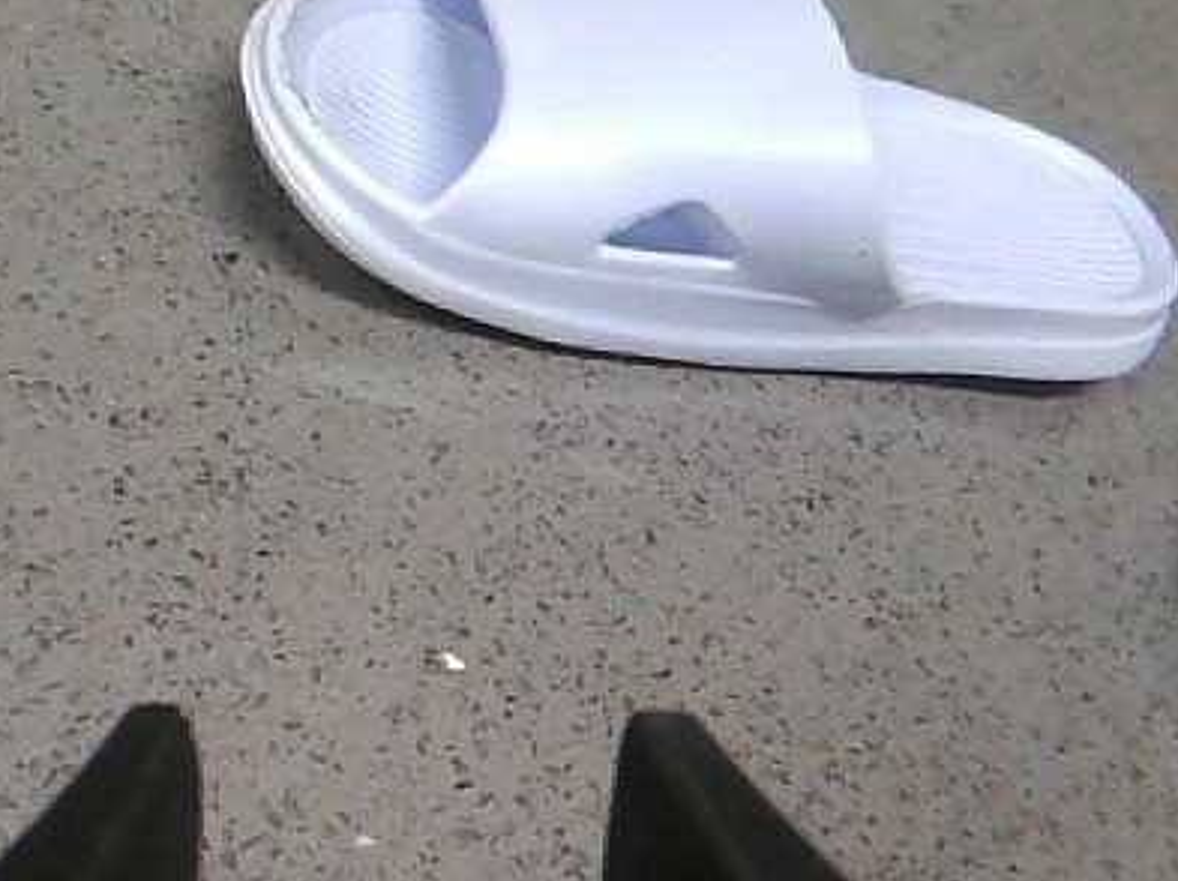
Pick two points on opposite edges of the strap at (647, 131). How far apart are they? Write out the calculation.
Actual size ~ 7.8 cm
Edge pixels: (493, 131), (867, 131)
Size in the image = 867 - 493 = 374 px
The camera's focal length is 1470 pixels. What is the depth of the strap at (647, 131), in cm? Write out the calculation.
Depth = focal length * actual size / size in the image = 1470 * 7.8 / 374 = 30.7 cm
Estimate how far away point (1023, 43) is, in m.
0.477
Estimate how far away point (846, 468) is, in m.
0.325
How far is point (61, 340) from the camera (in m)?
0.272
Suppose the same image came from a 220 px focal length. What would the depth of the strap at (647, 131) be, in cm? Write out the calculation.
Depth = focal length * actual size / size in the image = 220 * 7.8 / 374 = 4.6 cm
